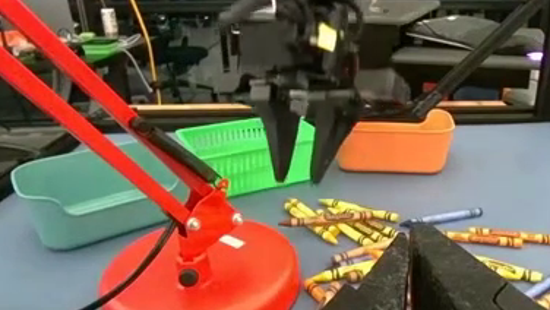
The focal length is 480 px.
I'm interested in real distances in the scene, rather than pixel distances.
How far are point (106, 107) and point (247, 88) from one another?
0.593ft

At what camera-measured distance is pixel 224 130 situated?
0.62 meters

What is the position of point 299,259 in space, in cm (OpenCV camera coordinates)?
(2.2, 9.1, 41.3)

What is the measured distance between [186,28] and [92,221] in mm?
3061

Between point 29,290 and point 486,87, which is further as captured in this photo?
point 486,87

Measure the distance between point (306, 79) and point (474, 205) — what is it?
230mm

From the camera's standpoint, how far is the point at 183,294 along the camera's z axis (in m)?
0.34

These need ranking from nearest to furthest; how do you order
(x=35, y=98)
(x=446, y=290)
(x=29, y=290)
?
(x=446, y=290)
(x=35, y=98)
(x=29, y=290)

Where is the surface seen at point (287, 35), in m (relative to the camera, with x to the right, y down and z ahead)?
(0.011, -0.092, 0.371)

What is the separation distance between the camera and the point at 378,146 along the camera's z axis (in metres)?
0.57

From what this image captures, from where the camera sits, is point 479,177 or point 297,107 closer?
point 297,107

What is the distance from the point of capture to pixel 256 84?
1.398 ft

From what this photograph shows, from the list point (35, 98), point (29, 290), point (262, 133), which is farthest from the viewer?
point (262, 133)

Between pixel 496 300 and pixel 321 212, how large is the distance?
43.3cm

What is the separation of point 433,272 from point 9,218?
0.53 metres

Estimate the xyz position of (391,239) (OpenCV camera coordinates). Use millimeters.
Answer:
(108, 78, 429)

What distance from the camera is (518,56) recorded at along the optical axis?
983 mm

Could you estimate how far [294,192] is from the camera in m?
0.55

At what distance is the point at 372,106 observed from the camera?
41.8 centimetres

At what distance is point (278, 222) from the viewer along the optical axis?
1.567 feet

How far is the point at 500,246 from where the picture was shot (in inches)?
15.99

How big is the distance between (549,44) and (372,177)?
15.88 inches

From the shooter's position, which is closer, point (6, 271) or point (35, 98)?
point (35, 98)
